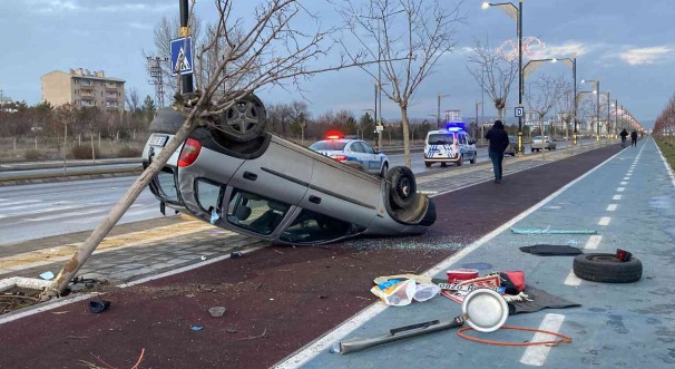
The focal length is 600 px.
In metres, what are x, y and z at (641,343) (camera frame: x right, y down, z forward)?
(2.22, 1.17, 4.33)

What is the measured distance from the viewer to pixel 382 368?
3.98 metres

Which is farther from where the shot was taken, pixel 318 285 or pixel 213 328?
pixel 318 285

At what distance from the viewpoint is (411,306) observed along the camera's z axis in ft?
17.9

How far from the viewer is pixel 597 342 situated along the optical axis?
4.36 meters

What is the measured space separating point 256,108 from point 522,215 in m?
6.39

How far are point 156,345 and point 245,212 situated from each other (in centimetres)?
325

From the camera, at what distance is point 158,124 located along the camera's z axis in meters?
6.93

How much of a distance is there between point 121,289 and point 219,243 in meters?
2.67

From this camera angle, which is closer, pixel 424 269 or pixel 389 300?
pixel 389 300

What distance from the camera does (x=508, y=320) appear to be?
16.1 feet

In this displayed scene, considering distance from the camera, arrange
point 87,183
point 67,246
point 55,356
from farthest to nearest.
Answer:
point 87,183 > point 67,246 > point 55,356

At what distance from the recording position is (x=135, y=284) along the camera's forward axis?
20.7 feet

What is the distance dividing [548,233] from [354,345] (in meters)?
5.83

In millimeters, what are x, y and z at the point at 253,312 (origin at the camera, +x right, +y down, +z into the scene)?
(-749, 1142, 5318)

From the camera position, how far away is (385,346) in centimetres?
439

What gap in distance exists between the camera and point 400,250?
809cm

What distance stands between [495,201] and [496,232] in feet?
15.0

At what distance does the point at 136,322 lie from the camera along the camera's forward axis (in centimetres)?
504

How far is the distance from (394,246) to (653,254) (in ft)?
10.8

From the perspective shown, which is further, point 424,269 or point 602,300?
point 424,269

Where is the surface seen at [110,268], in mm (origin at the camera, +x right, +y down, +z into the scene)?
(-2698, 995, 7125)

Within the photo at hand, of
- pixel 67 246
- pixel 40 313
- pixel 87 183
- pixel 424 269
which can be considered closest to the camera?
pixel 40 313
